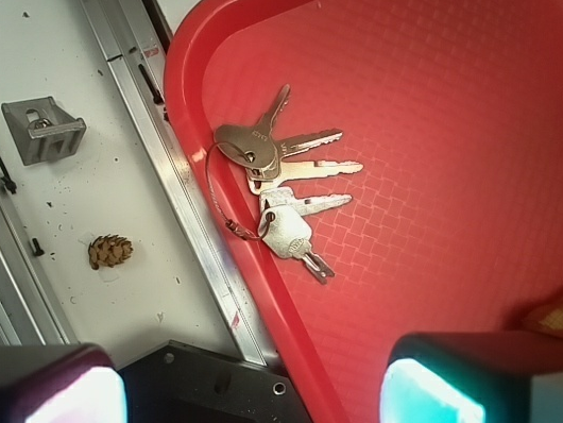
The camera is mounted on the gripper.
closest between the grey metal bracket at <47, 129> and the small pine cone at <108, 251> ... The grey metal bracket
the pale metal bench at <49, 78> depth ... 7.9 inches
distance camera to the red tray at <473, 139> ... 7.8 inches
